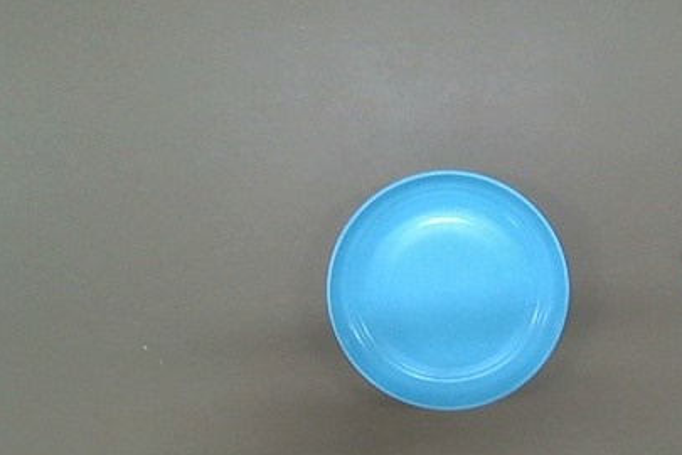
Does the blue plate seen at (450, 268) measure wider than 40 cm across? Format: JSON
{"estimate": false}
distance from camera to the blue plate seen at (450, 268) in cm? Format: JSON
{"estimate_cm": 54.9}
